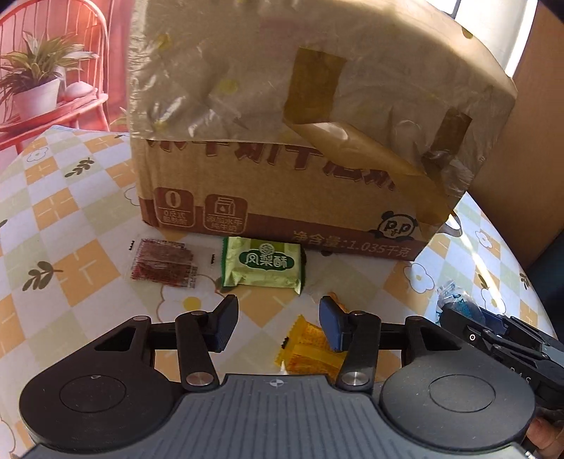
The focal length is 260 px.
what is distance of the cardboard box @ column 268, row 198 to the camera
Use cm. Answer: About 21.2 cm.
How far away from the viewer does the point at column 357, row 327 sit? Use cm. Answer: About 8.8 cm.
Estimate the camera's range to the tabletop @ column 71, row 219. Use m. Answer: About 0.219 m.
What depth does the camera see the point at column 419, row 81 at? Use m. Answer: About 0.134 m.
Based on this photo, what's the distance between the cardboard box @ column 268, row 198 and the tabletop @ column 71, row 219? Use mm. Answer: About 215 mm.
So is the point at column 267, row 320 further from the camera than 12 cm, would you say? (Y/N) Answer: Y.
